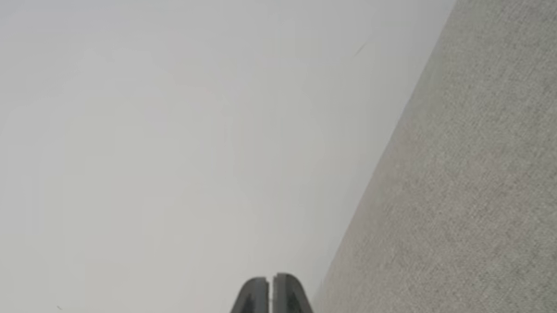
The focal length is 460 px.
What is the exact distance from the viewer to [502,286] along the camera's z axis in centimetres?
20.6

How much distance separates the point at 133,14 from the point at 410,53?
32.8 centimetres

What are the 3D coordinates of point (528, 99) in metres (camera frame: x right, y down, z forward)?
(0.124, -0.028, 0.234)

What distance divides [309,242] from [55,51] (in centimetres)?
41.5

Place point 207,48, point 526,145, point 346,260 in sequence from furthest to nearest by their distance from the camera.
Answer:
1. point 207,48
2. point 346,260
3. point 526,145

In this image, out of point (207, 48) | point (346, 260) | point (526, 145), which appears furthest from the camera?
point (207, 48)

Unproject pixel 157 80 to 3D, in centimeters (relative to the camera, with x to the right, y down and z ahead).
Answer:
(-15.0, -9.3, 57.3)

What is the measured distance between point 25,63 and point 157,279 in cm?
34.7

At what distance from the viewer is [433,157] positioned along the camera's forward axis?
0.309 meters

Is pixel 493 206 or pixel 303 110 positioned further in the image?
pixel 303 110

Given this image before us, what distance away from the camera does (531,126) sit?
0.226 meters

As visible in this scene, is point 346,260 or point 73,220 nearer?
point 346,260

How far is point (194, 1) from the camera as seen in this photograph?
0.541m

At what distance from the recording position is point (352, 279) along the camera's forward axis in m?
0.376

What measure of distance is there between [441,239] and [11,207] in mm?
601

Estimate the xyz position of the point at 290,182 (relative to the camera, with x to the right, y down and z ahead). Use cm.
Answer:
(1.5, 3.5, 62.3)

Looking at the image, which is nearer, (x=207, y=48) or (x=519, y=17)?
(x=519, y=17)

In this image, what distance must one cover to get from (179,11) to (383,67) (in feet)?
0.818

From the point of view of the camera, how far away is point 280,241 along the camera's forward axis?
0.656 m

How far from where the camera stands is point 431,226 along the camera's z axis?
0.280 metres

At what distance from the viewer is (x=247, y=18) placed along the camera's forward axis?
0.549 metres

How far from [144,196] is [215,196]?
0.322ft

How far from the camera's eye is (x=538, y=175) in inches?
8.22
